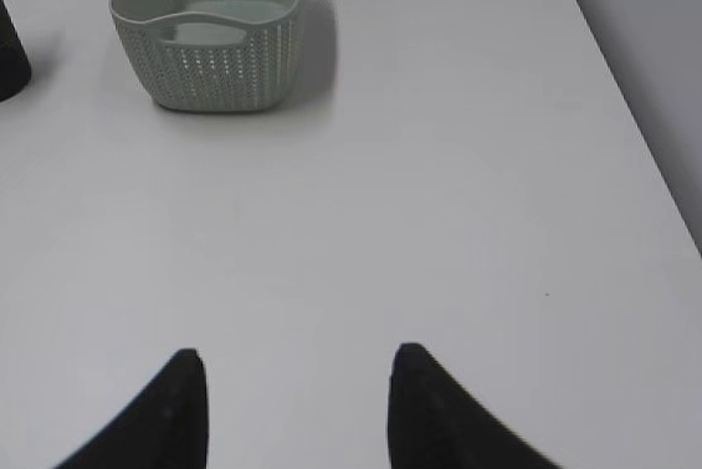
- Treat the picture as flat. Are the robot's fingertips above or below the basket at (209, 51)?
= below
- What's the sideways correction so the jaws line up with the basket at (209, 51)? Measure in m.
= 0.061 left
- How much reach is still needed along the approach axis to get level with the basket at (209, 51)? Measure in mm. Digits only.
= 383
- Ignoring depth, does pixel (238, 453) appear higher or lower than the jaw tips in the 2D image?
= lower
